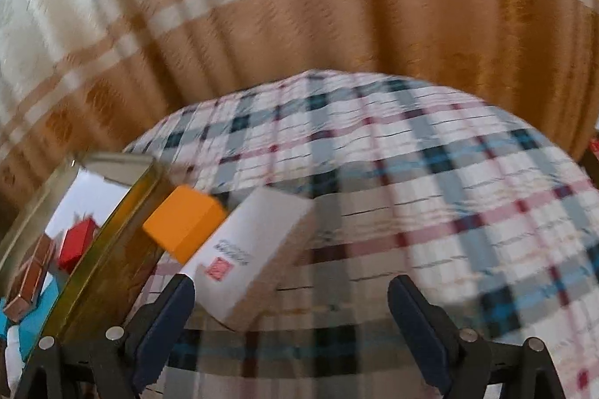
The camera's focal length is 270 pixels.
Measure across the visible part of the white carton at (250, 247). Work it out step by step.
True size ≈ 4.4 cm
Edge pixels: (222, 222), (283, 277)
Size in pixels = sqrt((283 - 222)^2 + (277 - 222)^2) = 82 px
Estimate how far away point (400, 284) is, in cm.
9.5
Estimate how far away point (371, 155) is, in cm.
18.4
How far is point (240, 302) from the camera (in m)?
0.113
